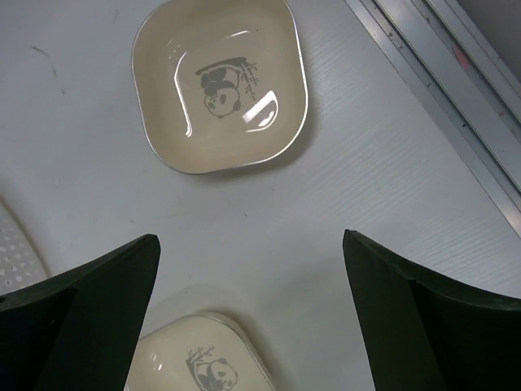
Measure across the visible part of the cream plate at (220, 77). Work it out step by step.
Actual size ≈ 14.5 cm
Edges: (138, 96), (302, 66)
Size in the image = √((302 - 138)² + (96 - 66)²) = 167 px
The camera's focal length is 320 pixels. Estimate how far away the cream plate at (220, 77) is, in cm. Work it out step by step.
Depth = focal length × actual size / size in the image = 320 × 14.5 / 167 = 27.8 cm
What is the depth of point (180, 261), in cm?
32.4
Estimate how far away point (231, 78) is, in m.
0.287
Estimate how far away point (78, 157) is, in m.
0.338
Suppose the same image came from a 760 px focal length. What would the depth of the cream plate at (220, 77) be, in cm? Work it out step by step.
Depth = focal length × actual size / size in the image = 760 × 14.5 / 167 = 66.0 cm
